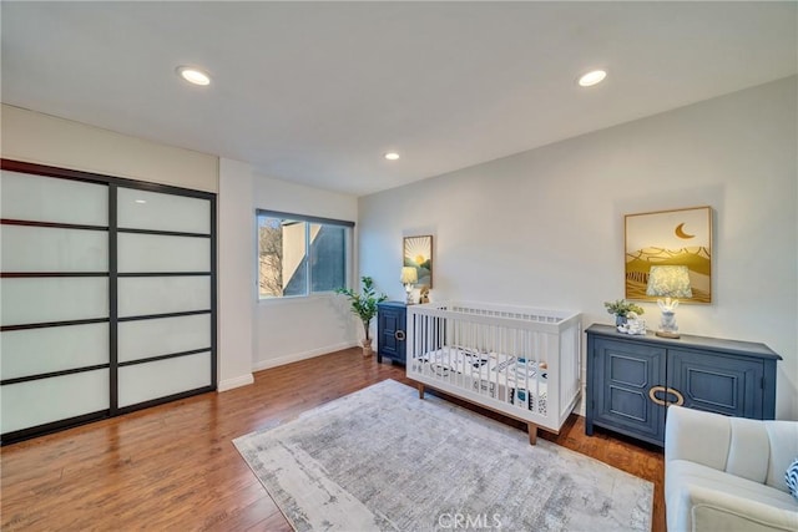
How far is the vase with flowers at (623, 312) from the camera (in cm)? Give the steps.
Endpoints: (615, 325), (643, 310)
Actual size ≈ 25.5 cm
Apparent size = sqrt((643 - 615)^2 + (325 - 310)^2) = 32 px
Focal length ≈ 290 px
Depth = focal length * actual size / apparent size = 290 * 25.5 / 32 = 231.1 cm
